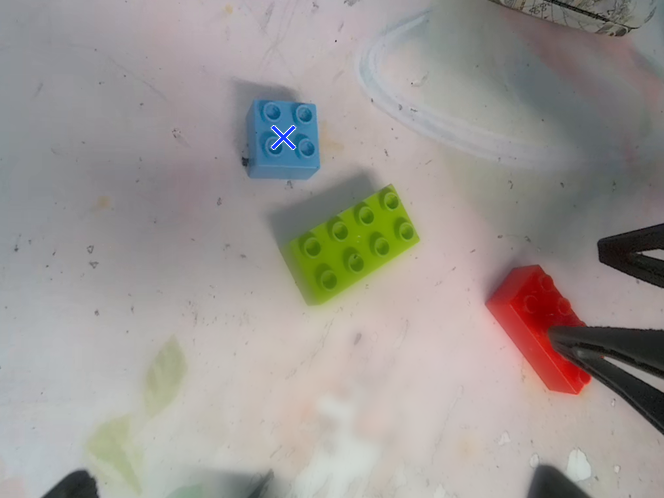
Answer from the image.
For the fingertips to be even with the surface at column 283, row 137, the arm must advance 0.147 meters.
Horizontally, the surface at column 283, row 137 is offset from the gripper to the left.
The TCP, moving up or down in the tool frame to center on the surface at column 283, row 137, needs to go 0.025 meters up.
